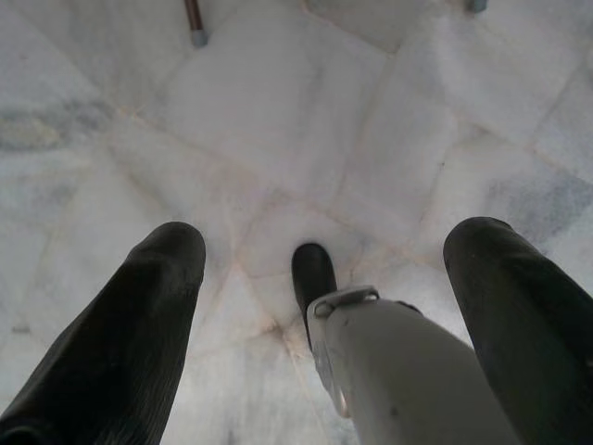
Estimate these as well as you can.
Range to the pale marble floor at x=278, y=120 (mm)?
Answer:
~613 mm
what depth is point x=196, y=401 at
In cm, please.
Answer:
~62.7 cm
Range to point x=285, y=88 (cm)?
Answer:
~61.1 cm
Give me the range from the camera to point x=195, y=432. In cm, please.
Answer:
~62.8 cm
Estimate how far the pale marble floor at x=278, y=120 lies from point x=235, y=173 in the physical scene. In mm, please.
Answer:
~112 mm
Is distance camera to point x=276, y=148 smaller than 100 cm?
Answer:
yes
